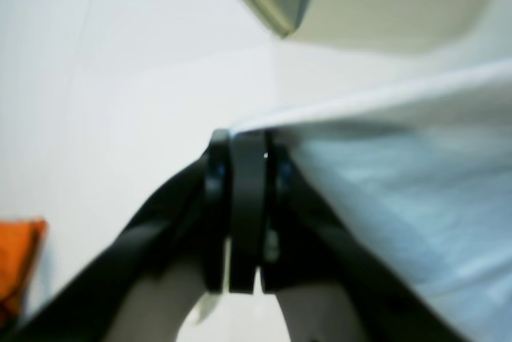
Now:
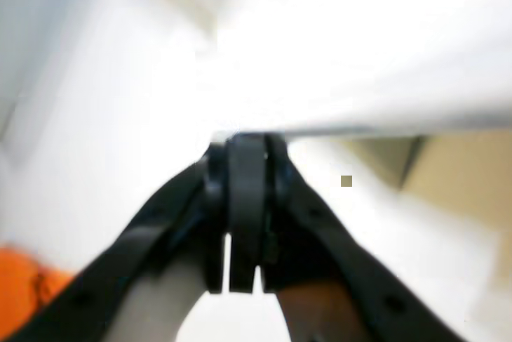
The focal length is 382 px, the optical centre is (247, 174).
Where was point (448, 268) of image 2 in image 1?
[368, 98]
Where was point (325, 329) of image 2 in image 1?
on the gripper
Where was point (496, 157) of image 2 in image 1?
out of view
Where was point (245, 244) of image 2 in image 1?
on the gripper
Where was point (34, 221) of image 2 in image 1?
out of view
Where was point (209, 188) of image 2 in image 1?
on the gripper
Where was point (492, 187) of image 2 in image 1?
out of view
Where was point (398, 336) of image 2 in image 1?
on the gripper
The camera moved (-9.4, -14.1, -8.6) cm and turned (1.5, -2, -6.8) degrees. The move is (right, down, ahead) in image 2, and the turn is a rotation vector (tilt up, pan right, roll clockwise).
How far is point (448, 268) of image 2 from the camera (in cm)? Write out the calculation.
In image 1: (368, 98)
Lens distortion: small
Corrected for the turn = (368, 98) rotated by (-1.5, 2, 6.8) degrees = (390, 123)
Parallax in y = 123 - 268 = -145 px
Pixels from centre = 123 - 174 = -51 px
Depth = (focal length * move down - pixels from centre * move ahead) / parallax = (382 * (-14.1) - (-51) * (-8.6)) / (-145) = (-5386.2 - 438.6) / (-145) = -5824.8 / (-145) = 40.2 cm
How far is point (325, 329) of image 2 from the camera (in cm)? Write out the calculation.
In image 1: it moves with the camera, so can't triangulate
Depth by eye ≈ 7.8 cm
